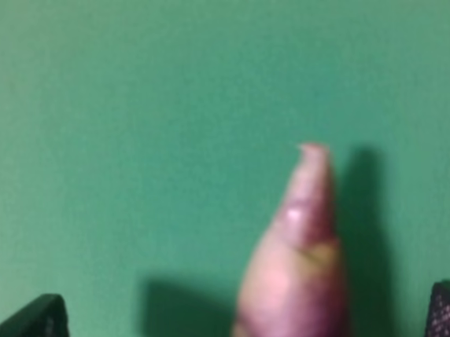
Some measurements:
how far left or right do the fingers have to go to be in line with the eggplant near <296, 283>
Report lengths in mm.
11 millimetres to the right.
